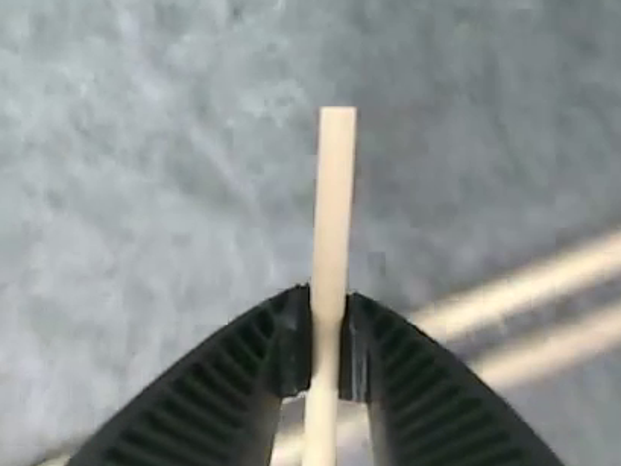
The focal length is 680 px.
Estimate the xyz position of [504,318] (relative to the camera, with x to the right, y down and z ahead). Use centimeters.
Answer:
(3.8, 1.7, 13.3)

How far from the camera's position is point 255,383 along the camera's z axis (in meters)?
0.105

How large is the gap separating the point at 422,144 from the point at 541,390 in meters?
0.059

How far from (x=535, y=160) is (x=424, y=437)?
0.180 feet

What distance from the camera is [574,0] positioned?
11.0 centimetres

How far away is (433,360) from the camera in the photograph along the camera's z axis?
108 mm

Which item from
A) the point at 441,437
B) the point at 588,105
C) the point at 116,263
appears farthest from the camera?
the point at 116,263

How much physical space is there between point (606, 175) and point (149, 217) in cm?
8.6

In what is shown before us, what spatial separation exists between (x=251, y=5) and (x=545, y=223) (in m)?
0.066

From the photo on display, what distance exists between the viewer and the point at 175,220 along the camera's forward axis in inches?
5.27

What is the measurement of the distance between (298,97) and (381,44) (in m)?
0.018

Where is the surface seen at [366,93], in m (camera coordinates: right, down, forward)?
(0.010, -0.025, 0.120)

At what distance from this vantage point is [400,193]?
0.126 meters

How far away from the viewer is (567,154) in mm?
120

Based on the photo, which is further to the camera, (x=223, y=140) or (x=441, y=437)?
(x=223, y=140)

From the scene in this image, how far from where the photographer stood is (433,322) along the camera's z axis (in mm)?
136

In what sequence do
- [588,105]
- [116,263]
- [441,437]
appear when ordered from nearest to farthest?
[441,437] → [588,105] → [116,263]

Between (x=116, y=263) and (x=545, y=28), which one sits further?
(x=116, y=263)

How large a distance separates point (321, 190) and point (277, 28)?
1.15 inches

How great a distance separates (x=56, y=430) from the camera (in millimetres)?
157

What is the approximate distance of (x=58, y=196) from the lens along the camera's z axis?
135mm

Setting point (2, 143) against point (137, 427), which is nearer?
point (137, 427)

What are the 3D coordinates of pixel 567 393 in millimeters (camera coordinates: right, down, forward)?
(53, 33, 139)
